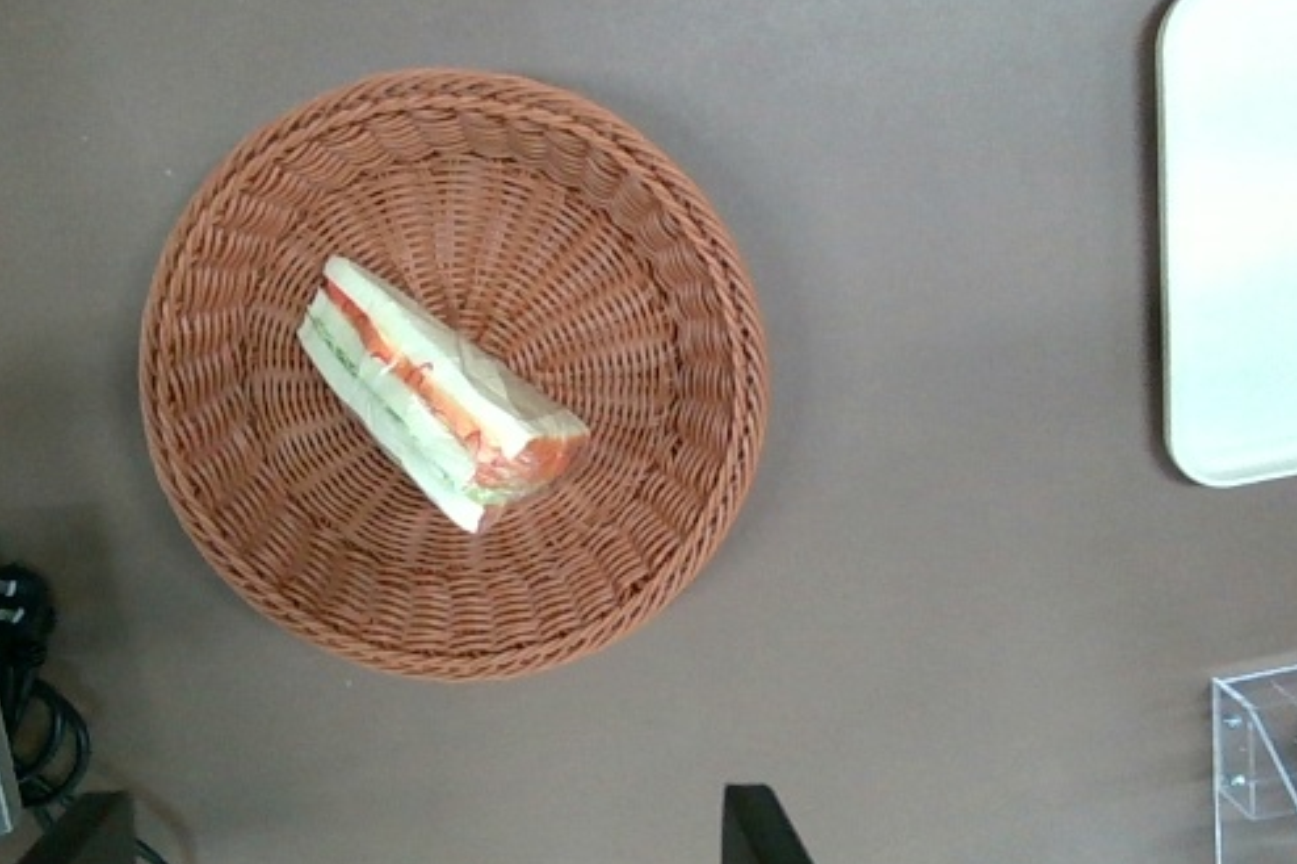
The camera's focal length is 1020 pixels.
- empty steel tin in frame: no
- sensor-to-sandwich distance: 43 centimeters
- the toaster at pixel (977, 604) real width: not in the image
